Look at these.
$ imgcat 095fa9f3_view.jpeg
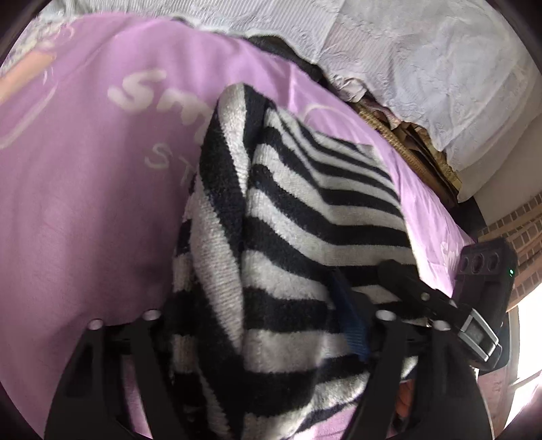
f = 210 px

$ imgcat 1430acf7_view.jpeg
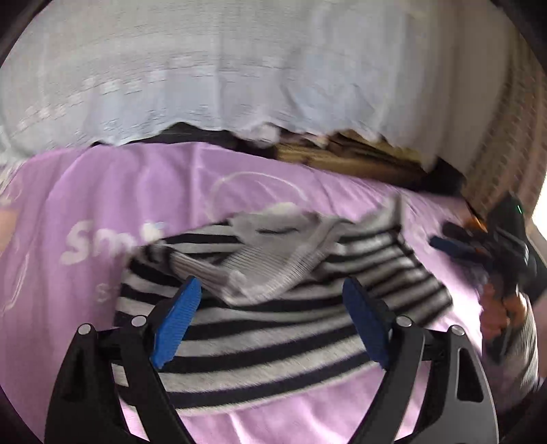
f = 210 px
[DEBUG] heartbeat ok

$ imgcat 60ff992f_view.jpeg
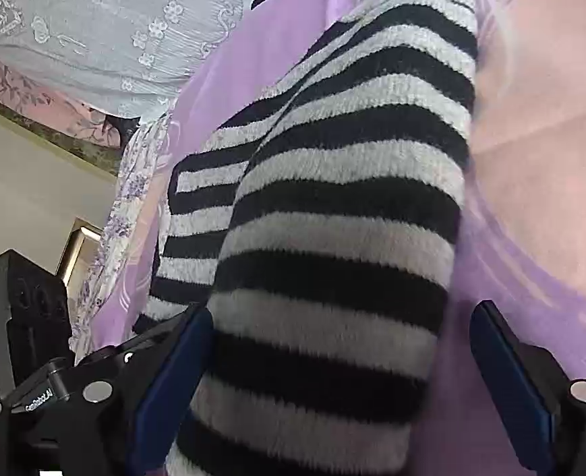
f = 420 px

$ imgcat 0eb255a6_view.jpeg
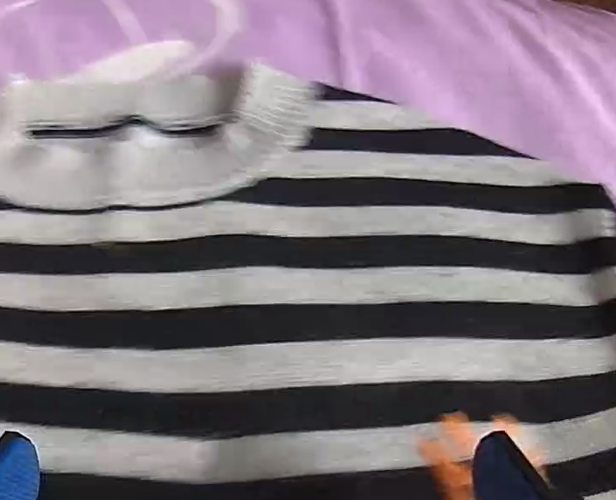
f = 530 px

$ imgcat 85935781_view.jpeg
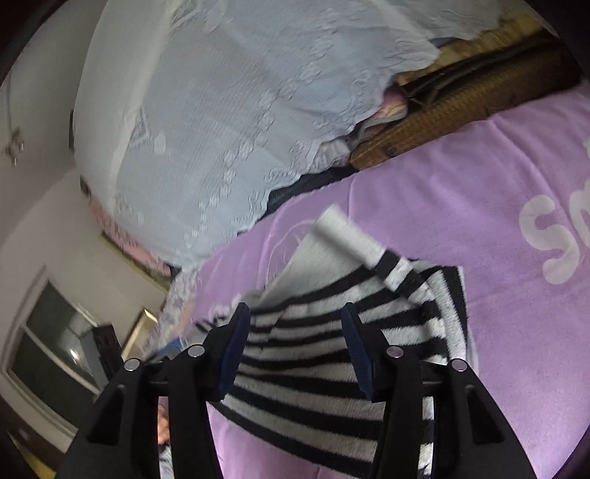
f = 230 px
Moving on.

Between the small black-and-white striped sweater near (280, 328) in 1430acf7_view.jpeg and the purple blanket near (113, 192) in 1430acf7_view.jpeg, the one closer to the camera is the small black-and-white striped sweater.
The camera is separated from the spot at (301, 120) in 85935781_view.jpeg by forty-three centimetres.
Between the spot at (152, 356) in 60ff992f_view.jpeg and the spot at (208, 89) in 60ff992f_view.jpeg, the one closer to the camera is the spot at (152, 356) in 60ff992f_view.jpeg.
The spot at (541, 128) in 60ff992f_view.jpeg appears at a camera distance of eleven centimetres.
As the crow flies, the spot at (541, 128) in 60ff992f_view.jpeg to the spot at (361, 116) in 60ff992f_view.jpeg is six centimetres.
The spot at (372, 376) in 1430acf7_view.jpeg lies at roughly fifteen centimetres from the camera.
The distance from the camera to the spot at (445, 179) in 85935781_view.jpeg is nineteen centimetres.
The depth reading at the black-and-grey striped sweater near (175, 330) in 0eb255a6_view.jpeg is sixteen centimetres.
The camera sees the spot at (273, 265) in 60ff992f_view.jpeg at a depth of twelve centimetres.
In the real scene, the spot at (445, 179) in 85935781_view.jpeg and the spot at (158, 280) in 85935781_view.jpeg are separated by one hundred ninety-eight centimetres, point to point.
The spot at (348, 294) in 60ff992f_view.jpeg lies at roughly eleven centimetres from the camera.
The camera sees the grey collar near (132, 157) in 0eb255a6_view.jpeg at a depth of twenty centimetres.
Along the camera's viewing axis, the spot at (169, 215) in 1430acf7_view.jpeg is twenty-six centimetres out.
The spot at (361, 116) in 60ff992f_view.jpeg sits thirteen centimetres from the camera.
